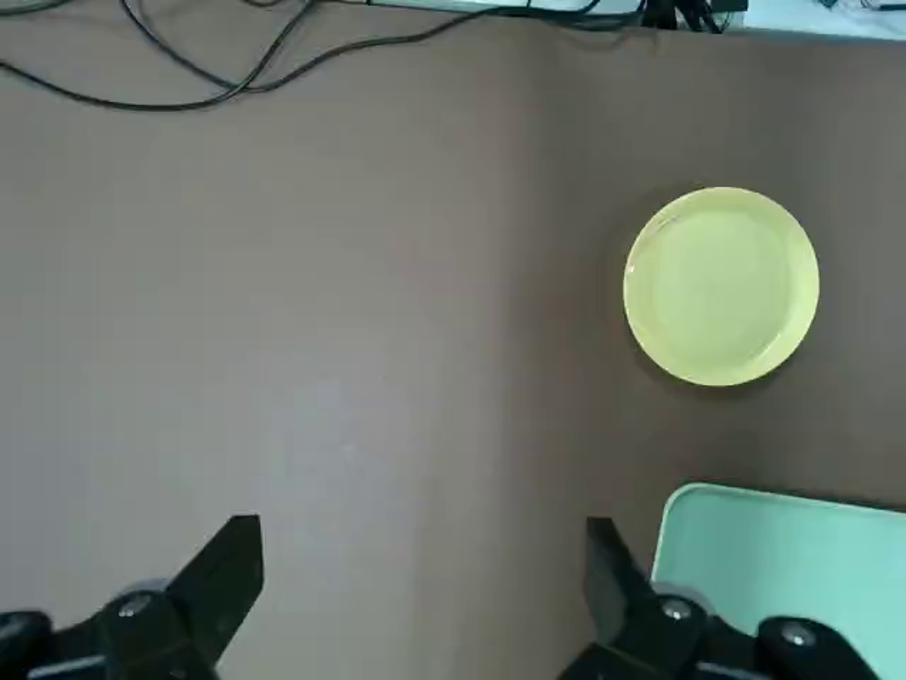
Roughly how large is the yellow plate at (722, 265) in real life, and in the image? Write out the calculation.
Actual size ≈ 18.5 cm
Edge pixels: (721, 187), (721, 384)
Apparent size = 384 - 187 = 197 px
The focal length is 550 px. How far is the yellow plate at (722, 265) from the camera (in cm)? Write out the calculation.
Distance from the camera = focal length × actual size / apparent size = 550 × 18.5 / 197 = 51.6 cm
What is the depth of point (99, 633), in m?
0.090
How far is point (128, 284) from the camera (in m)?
0.528
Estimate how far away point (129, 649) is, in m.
0.083
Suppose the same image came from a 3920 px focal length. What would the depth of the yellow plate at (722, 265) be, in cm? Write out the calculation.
Distance from the camera = focal length × actual size / apparent size = 3920 × 18.5 / 197 = 368.1 cm
